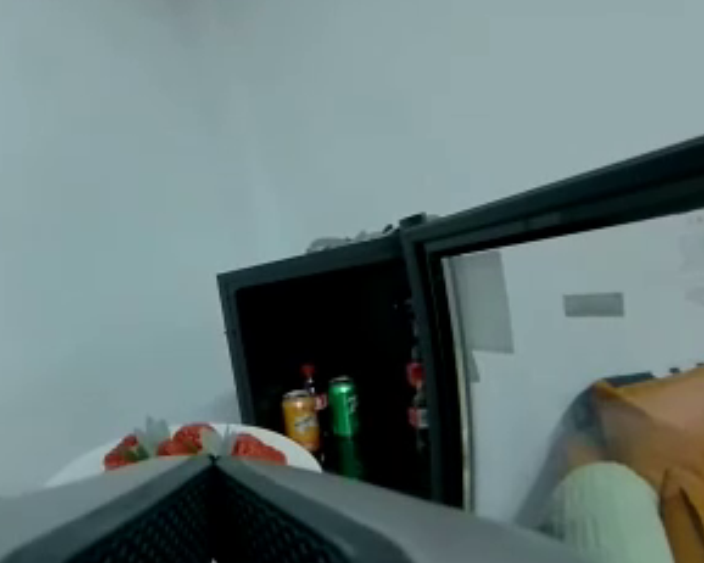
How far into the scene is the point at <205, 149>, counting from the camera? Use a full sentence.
The distance between the lens and the point at <205, 149> is 1041 mm.

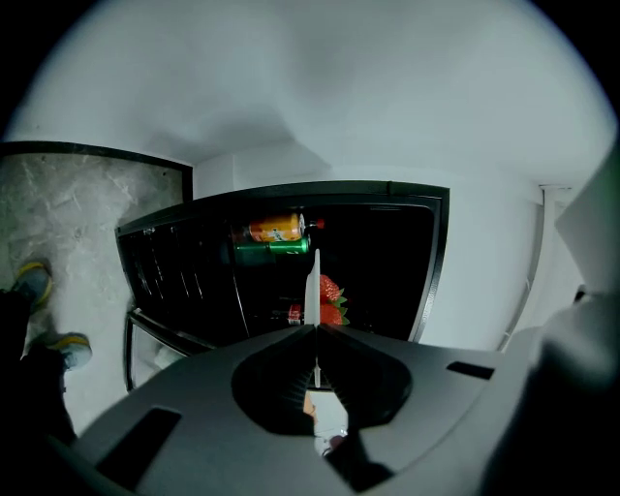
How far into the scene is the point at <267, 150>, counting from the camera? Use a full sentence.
The distance between the lens and the point at <267, 150> is 544 mm.

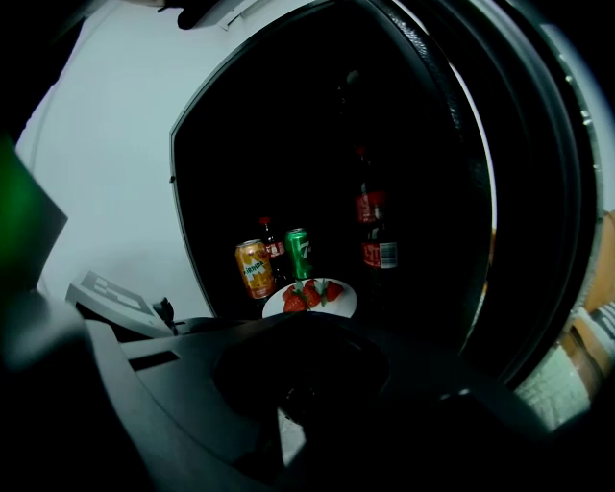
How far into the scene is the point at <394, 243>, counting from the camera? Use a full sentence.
The distance between the lens and the point at <394, 243> is 152 mm.

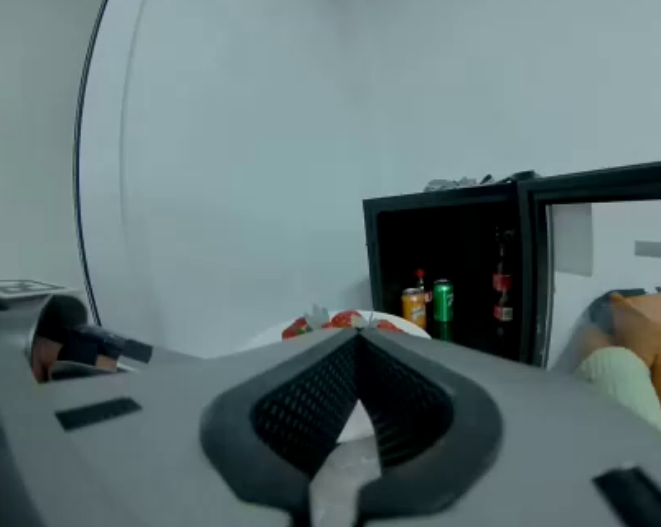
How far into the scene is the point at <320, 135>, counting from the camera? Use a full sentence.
The distance between the lens and the point at <320, 135> is 832 mm.

